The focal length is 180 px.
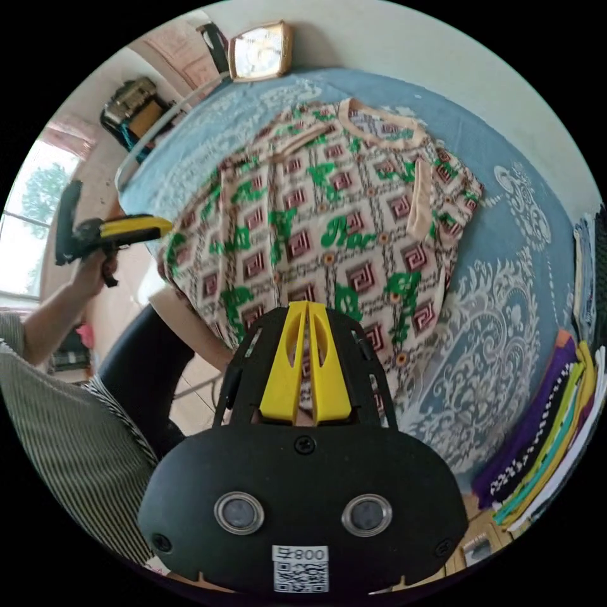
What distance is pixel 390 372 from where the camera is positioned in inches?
8.38

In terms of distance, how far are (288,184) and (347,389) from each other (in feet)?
1.100

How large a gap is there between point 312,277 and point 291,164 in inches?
9.61

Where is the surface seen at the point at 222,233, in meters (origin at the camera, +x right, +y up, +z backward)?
(-0.148, 0.134, -0.283)

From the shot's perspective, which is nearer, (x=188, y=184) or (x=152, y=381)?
(x=152, y=381)

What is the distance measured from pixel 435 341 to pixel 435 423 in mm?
133

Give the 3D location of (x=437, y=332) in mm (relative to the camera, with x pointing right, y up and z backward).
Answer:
(190, -35, -208)

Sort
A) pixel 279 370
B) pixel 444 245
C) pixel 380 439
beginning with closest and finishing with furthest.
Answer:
pixel 380 439 < pixel 279 370 < pixel 444 245

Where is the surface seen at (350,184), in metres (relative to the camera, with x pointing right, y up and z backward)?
(0.078, 0.208, -0.250)

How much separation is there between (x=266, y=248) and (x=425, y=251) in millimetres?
245

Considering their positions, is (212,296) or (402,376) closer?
(402,376)

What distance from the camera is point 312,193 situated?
264mm

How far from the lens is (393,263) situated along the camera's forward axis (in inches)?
8.93

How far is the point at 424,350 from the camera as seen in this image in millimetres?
211

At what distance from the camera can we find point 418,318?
214mm

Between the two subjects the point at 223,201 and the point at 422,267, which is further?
the point at 223,201

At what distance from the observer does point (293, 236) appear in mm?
262

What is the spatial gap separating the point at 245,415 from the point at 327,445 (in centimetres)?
3.1

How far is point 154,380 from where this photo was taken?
10.06 inches

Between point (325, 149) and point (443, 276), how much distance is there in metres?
0.317

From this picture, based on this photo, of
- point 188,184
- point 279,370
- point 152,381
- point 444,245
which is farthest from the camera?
point 188,184

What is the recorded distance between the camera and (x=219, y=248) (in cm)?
28.5

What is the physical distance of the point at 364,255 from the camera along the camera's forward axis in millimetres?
237
